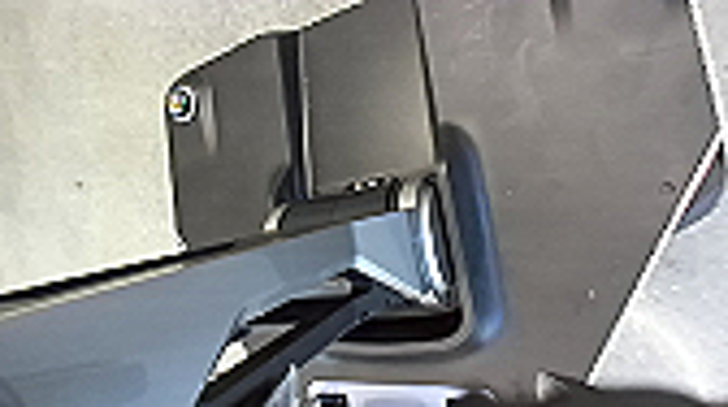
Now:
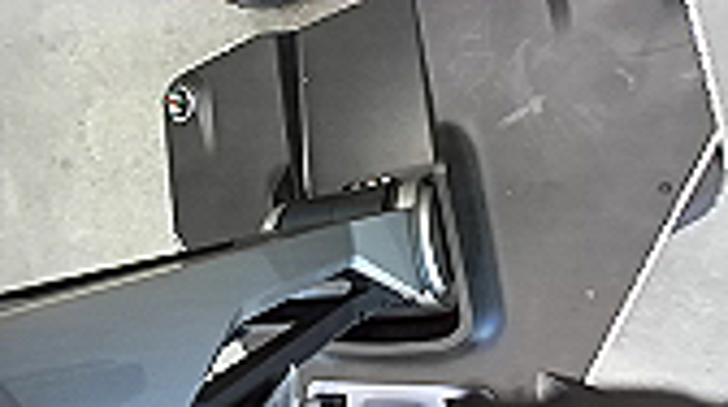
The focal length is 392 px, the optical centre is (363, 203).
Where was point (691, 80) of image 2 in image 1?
[693, 80]
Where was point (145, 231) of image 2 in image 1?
[148, 231]
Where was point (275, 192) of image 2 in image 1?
[275, 192]
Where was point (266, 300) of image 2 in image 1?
[270, 300]
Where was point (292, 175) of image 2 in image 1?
[293, 175]
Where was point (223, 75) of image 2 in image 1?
[224, 76]
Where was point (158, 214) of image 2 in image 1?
[160, 214]
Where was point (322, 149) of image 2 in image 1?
[323, 149]
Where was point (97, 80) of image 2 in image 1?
[99, 80]
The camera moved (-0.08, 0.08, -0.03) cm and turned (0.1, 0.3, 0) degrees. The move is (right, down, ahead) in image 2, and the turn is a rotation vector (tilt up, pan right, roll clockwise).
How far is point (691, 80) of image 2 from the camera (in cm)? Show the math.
In image 1: (693, 80)
Lens distortion: small
With the camera's turn undone = (693, 80) rotated by (-0.1, -0.3, 0) degrees = (689, 81)
Disparity in x = 689 − 691 = -2 px, too small to triangulate
Depth by eye ≈ 31.9 cm
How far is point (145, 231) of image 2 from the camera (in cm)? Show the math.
In image 1: (148, 231)
Lens distortion: small
With the camera's turn undone = (148, 231) rotated by (-0.1, -0.3, 0) degrees = (145, 232)
Disparity in y = 232 − 231 = 1 px, too small to triangulate
Depth by eye ≈ 103.4 cm
